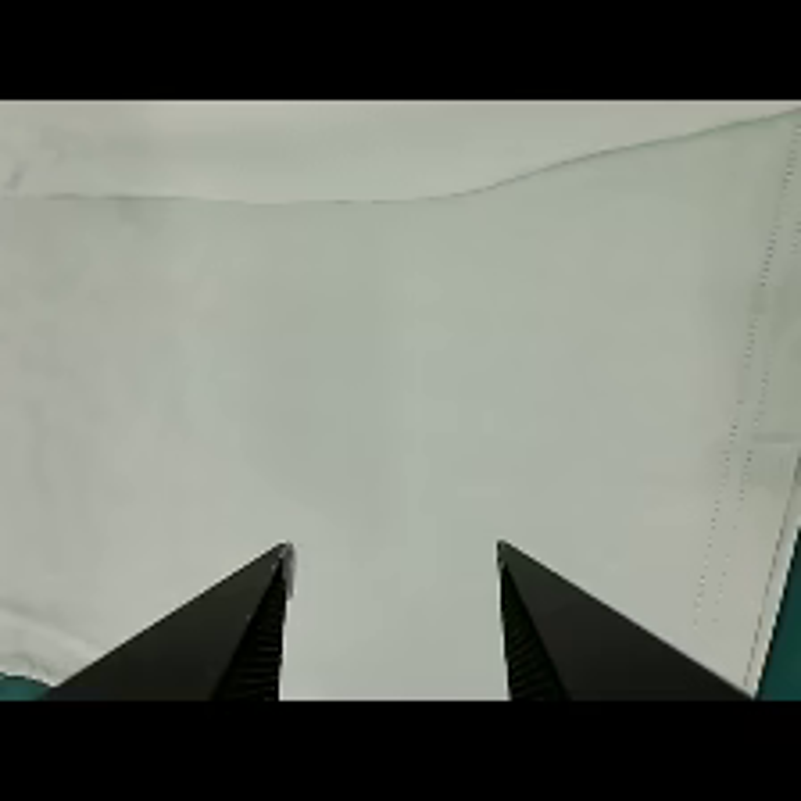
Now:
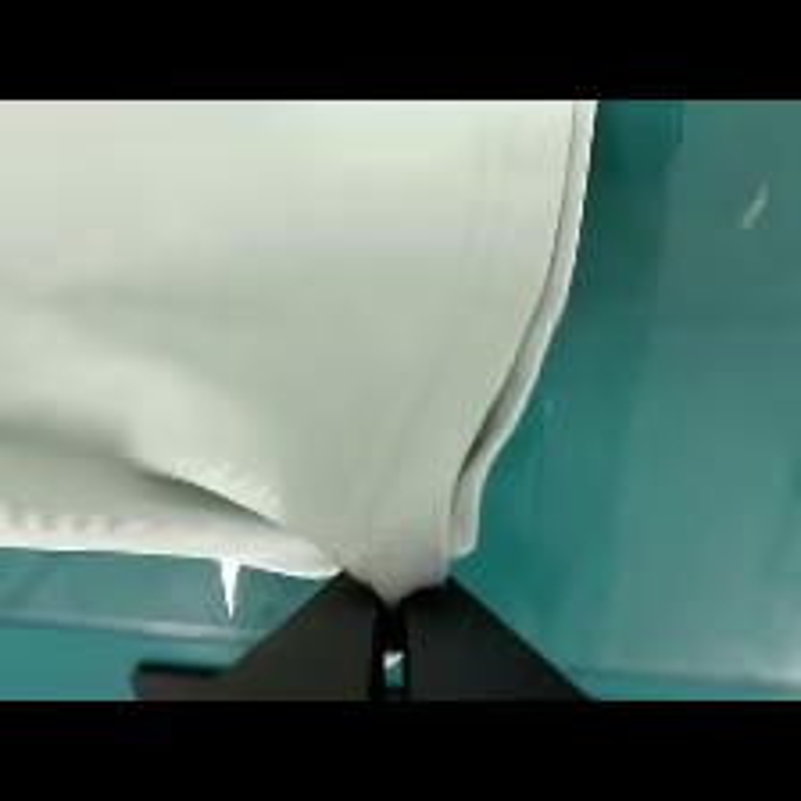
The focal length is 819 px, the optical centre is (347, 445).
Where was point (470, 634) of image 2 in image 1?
on the gripper
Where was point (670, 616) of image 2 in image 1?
out of view
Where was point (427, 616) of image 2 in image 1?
on the gripper
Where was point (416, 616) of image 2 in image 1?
on the gripper
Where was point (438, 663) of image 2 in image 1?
on the gripper
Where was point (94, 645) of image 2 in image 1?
out of view
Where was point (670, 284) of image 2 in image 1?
out of view
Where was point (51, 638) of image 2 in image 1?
out of view
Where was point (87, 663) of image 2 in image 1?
out of view
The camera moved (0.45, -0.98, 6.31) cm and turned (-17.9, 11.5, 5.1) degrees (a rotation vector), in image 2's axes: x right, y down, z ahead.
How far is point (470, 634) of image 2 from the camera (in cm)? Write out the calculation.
Same point in image 1: it moves with the camera, so can't triangulate
Estimated depth ~ 12.5 cm
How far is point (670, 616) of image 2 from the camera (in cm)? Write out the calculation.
Same point in image 1: out of view, so can't triangulate
Estimated depth ~ 31.1 cm
